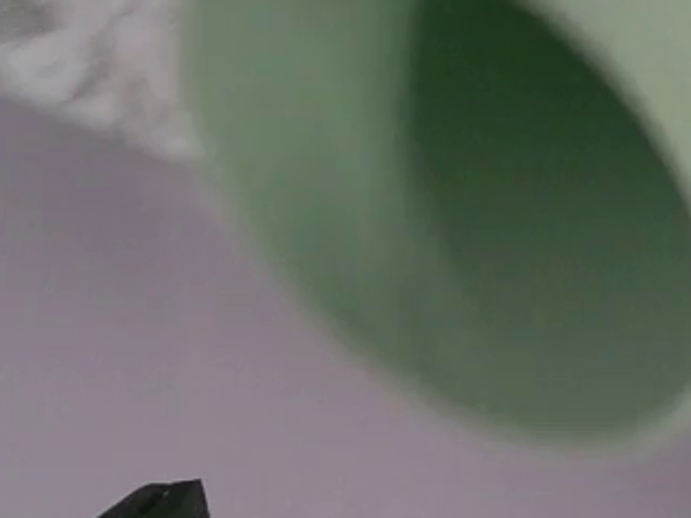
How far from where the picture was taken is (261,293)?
0.373 metres

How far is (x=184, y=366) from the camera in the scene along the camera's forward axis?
13.75 inches

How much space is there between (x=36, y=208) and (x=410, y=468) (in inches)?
6.67

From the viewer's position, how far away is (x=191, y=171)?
1.205 feet

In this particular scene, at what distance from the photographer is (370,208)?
15.3cm

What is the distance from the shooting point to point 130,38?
29.6cm

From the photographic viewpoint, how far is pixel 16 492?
0.310 metres

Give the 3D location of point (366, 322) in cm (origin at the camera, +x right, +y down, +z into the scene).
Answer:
(0.4, 1.0, 14.7)

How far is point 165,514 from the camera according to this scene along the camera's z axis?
9.0 cm

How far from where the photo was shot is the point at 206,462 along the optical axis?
329 mm

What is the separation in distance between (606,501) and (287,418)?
12.4 cm

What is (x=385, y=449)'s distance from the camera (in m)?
0.347

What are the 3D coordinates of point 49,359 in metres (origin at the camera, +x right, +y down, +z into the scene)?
(-0.098, 0.033, 0.339)

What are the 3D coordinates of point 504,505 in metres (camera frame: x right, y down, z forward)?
(0.058, 0.089, 0.344)

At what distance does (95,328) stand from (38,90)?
8.5 centimetres
